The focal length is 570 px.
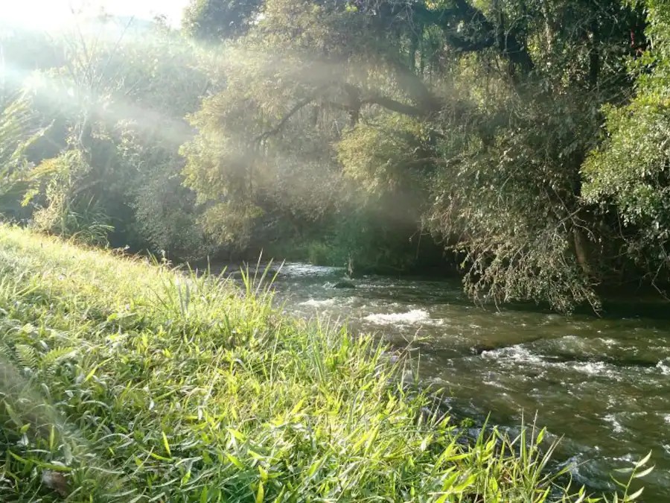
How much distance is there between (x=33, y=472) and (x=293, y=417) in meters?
1.26

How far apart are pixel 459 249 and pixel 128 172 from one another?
62.2 ft

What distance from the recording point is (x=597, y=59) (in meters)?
10.5

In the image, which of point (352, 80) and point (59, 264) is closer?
point (59, 264)

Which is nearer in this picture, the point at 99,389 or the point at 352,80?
the point at 99,389

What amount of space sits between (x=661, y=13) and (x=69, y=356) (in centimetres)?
726

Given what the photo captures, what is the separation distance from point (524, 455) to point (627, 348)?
19.4ft

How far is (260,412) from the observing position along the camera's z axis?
3.32 m

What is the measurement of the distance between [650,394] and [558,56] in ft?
23.4

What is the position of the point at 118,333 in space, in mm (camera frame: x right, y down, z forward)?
(-1472, 560, 4032)

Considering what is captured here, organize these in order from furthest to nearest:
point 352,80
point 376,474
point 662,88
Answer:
point 352,80, point 662,88, point 376,474

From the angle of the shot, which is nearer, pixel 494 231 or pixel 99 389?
pixel 99 389

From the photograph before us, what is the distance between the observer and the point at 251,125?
15.4 meters

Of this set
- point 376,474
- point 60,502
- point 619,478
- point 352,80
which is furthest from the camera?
point 352,80

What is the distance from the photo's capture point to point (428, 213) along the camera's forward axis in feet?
48.1

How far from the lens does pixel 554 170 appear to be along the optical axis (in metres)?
10.4

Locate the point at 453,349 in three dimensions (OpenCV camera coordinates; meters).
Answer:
(1.81, 1.49, 8.64)

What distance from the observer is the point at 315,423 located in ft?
10.8

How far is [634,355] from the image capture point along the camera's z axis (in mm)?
8033

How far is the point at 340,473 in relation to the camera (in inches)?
106

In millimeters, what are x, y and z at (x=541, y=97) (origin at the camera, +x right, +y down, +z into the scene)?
(4093, -3054, 11098)

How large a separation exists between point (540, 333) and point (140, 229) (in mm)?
20936

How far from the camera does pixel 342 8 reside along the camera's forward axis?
14.0 m
